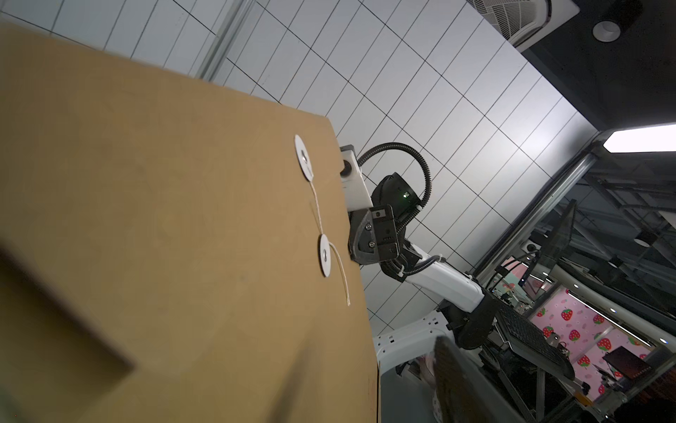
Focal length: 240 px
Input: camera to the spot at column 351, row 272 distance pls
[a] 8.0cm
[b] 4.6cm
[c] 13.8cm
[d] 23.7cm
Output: d
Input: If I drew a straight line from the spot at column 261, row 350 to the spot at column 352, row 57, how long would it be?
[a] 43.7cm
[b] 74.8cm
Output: b
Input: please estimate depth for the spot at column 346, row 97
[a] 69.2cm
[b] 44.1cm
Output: a
